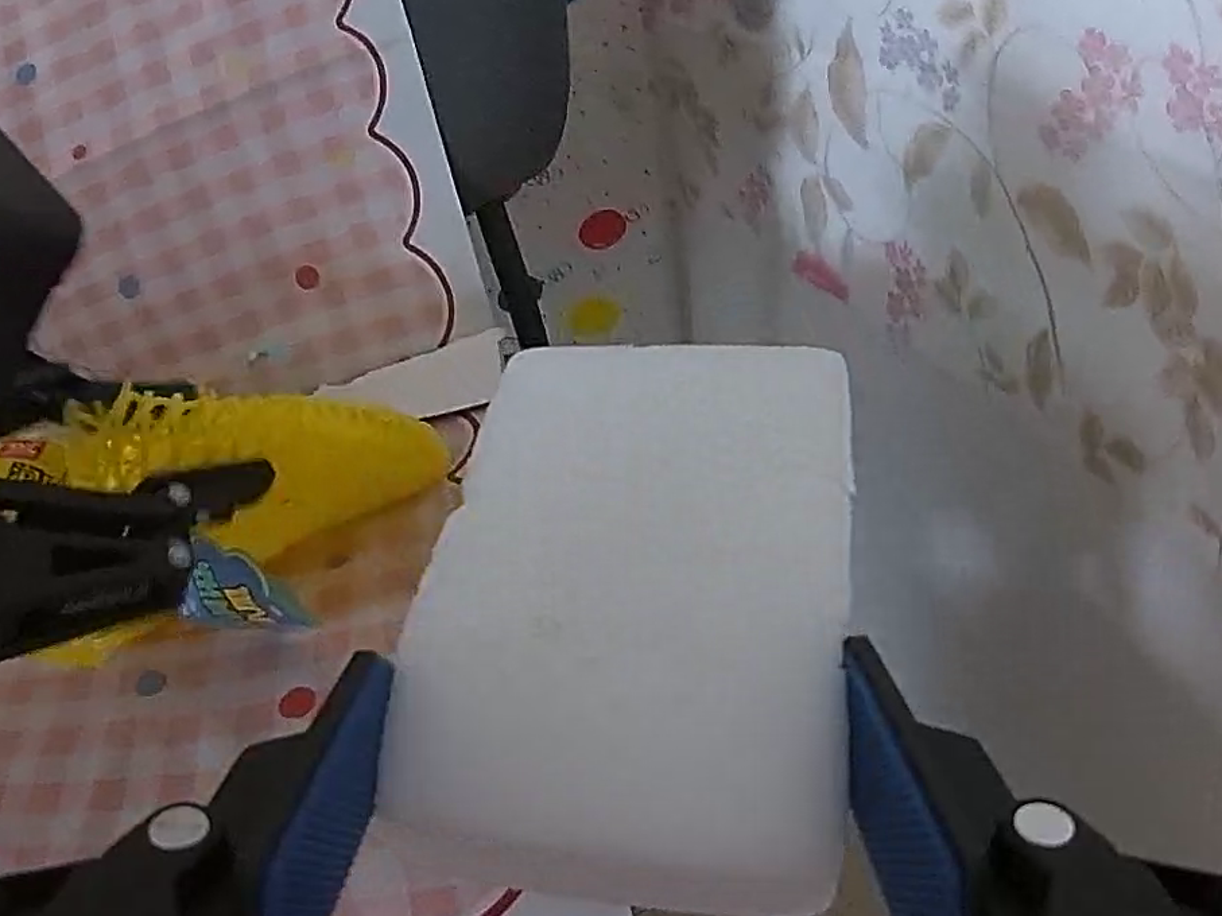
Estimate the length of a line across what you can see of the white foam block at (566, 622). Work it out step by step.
Actual span: about 6.4 cm
Edge pixels: (409, 615), (844, 636)
Apparent span = sqrt((844 - 409)^2 + (636 - 615)^2) = 436 px
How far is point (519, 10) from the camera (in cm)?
42.8
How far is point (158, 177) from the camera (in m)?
0.427
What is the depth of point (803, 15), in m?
0.505
